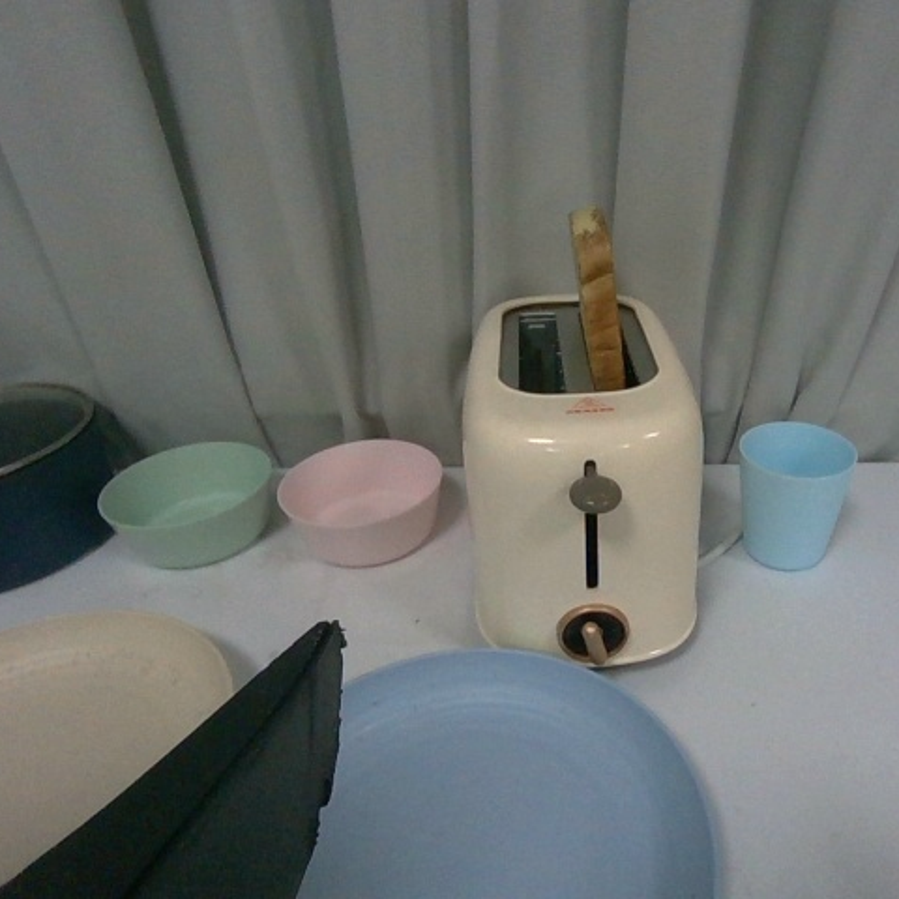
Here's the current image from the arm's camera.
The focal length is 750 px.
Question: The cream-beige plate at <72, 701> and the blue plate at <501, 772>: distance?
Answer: 9.9 in.

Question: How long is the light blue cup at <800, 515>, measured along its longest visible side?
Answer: 4.0 in.

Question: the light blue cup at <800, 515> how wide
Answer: 2.5 in.

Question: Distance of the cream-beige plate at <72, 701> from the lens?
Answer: 16.5 in.

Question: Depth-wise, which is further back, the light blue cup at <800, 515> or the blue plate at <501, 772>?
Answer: The light blue cup.

